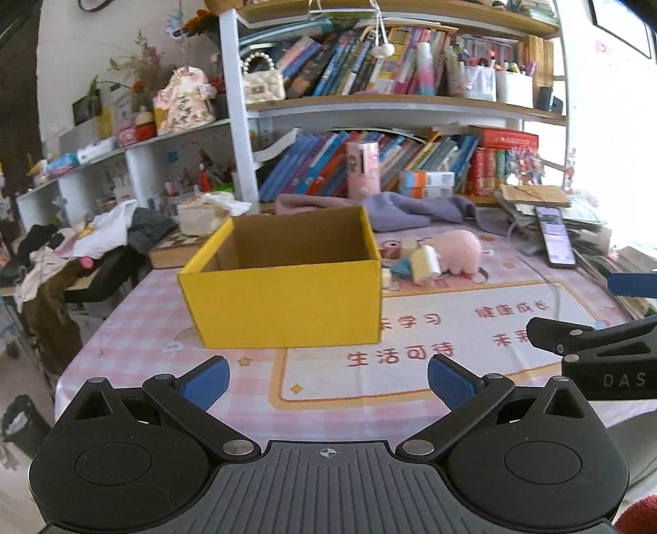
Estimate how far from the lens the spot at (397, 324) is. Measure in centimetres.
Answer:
Approximately 41.7 cm
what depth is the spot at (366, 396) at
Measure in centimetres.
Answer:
Approximately 31.6 cm
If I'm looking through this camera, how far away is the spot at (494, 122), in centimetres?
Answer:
Approximately 85.9 cm
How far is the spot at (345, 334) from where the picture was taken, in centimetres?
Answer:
Approximately 37.7 cm
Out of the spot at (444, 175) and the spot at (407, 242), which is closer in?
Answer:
The spot at (407, 242)
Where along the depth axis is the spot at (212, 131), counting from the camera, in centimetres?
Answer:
Approximately 94.3 cm
